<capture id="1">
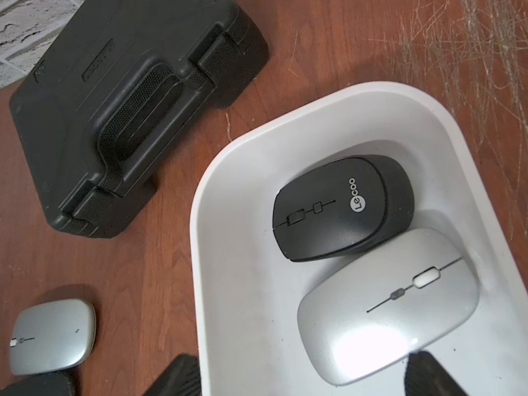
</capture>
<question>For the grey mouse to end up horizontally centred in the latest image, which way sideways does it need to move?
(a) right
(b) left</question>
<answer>a</answer>
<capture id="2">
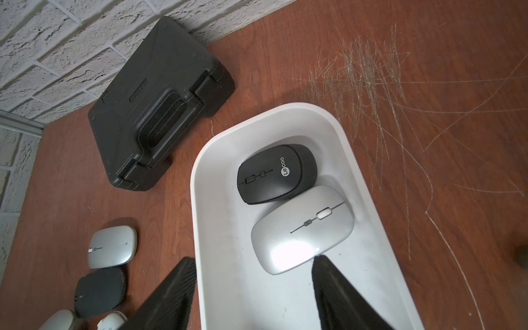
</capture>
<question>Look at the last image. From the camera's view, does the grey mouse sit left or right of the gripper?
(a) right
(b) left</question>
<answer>b</answer>
